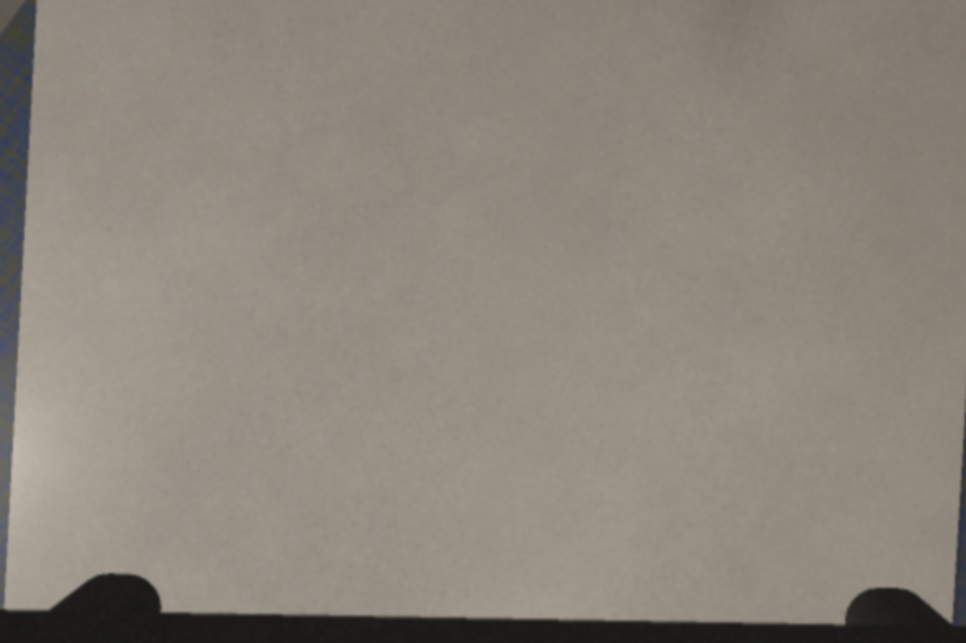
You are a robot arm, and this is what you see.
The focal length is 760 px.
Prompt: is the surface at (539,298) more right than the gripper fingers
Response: Yes.

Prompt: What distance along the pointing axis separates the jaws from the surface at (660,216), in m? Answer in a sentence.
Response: The forward distance from the fingertips along the approach axis to the surface at (660,216) is 0.149 meters.

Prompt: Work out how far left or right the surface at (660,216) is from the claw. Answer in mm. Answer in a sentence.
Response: The TCP must translate sideways to align with the surface at (660,216), by 53 millimeters right.

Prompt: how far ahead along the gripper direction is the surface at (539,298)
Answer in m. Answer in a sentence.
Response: Looking down the gripper's axis, the fingertips are behind the surface at (539,298) by 0.147 meters.

